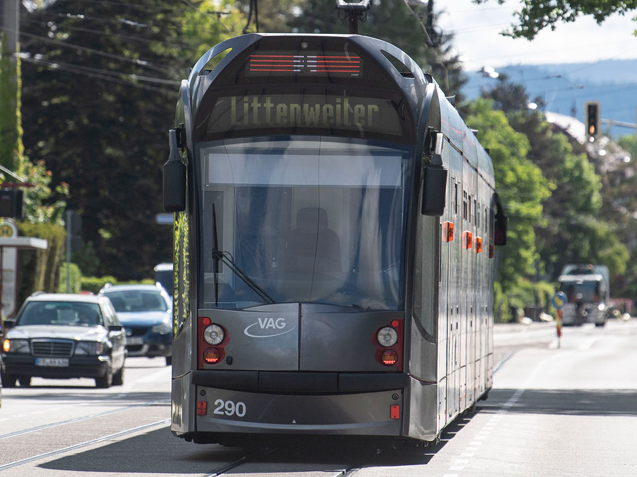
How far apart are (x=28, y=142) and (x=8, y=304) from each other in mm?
21271

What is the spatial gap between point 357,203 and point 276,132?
0.85m

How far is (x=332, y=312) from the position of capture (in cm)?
1135

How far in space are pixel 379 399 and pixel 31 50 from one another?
4395 centimetres

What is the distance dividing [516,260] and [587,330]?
16.6ft

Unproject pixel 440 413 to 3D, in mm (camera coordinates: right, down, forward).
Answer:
(1018, 1458, 12309)

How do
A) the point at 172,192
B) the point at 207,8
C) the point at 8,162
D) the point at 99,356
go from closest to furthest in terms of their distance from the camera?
the point at 172,192
the point at 99,356
the point at 8,162
the point at 207,8

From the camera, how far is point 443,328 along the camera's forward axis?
41.6ft

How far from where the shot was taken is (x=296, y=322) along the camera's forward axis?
11.3 meters

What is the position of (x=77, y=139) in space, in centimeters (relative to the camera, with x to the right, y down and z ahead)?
(-861, -355, 5278)

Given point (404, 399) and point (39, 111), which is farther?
point (39, 111)

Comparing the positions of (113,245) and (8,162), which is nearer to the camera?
(8,162)

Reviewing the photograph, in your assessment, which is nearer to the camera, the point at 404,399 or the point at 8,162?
the point at 404,399

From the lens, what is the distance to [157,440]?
14346 millimetres

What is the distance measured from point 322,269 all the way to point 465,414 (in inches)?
310

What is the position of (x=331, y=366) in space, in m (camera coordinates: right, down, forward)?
(0.10, 0.98, 11.31)

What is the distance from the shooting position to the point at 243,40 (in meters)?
11.6

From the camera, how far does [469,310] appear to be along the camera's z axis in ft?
51.1

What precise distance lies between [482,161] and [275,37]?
638 centimetres

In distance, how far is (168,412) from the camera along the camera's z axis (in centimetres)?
1856

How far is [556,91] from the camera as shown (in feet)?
147

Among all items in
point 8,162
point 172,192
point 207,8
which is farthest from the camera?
point 207,8

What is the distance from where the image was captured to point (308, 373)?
11.3m
